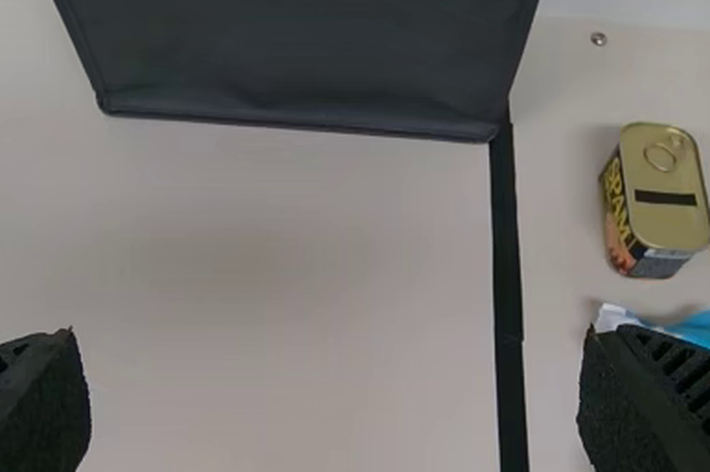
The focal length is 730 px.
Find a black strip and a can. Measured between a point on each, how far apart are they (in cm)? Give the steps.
Black strip: at (504, 221), depth ~ 51.0 cm
Can: at (652, 179), depth ~ 48.2 cm
Gap across the image ~ 9.8 cm
Depth gap = 51.0 - 48.2 = 2.8 cm
Straight-line distance = sqrt(gap across the image**2 + depth gap**2) = sqrt(9.8**2 + 2.8**2) = 10.2 cm
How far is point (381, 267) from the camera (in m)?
0.489
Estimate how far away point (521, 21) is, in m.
0.444
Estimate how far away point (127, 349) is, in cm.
45.2
